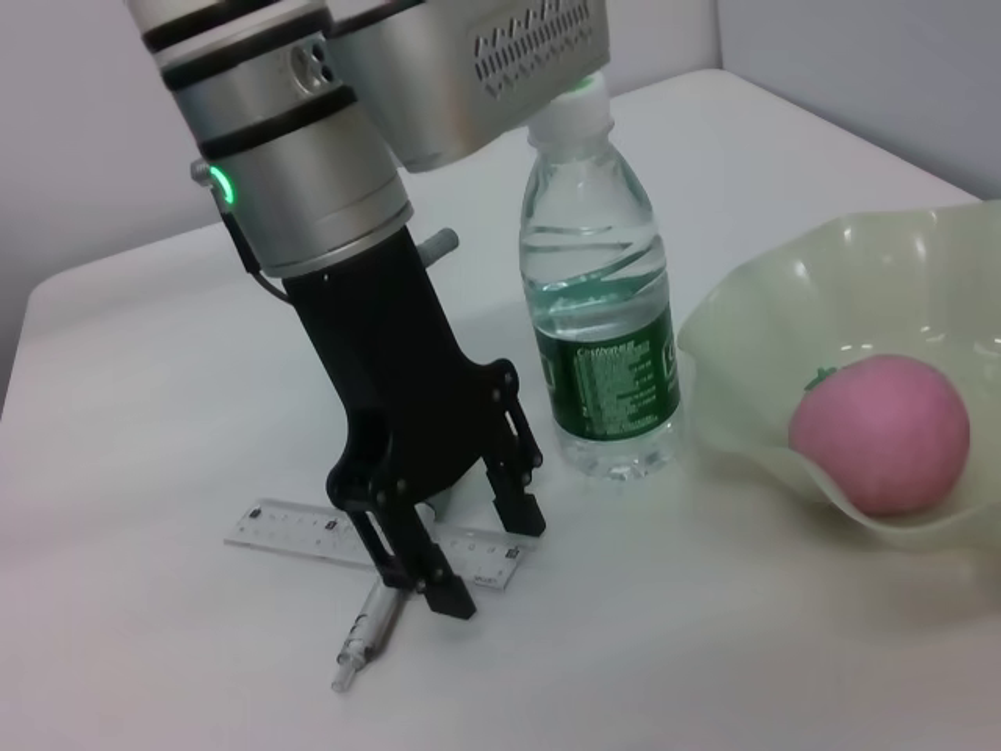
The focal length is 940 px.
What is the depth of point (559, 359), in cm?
39.7
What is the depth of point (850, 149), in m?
0.653
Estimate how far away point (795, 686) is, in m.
0.333
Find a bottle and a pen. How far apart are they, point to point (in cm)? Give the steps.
Bottle: pixel (602, 329), depth: about 38.1 cm
Pen: pixel (363, 642), depth: about 37.5 cm
Difference across the image: about 15.6 cm
Depth difference = 38.1 - 37.5 = 0.6 cm
Total distance = sqrt(difference across the image^2 + depth difference^2) = sqrt(15.6^2 + 0.6^2) = 15.6 cm
